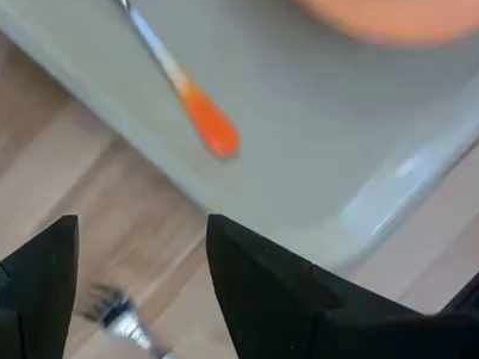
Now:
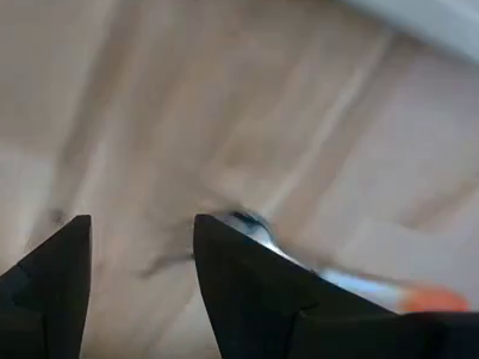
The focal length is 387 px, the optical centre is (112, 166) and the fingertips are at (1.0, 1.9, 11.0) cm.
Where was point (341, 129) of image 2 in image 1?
[186, 264]
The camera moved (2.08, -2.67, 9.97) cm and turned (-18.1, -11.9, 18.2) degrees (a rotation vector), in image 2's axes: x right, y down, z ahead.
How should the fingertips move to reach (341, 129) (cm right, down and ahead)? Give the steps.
Same point in image 1: (186, 264)
Lens distortion: small
Without the rotation = (186, 264) rotated by (18.1, 11.9, -18.2) degrees = (280, 101)
Parallax in x = 280 - 341 = -61 px
Pixels from centre = 280 - 112 = 168 px
Depth = (focal length * move right - pixels from centre * move ahead) / parallax = (387 * 2.08 - 168 * 9.97) / (-61) = (804.96 - 1674.96) / (-61) = -870 / (-61) = 14.3 cm
Right of the camera = (x - centre x) * depth / focal length = (341 - 112) * 14.3 / 387 = 8.5 cm
Down from the camera = (y - centre y) * depth / focal length = (129 - 166) * 14.3 / 387 = -1.4 cm
Offset = (right, down, depth) - fingertips = (8.5, -1.4, 14.3) - (1.0, 1.9, 11.0) = (7.5, -3.3, 3.3) cm
If I closed now, would that point be between the fingertips? no
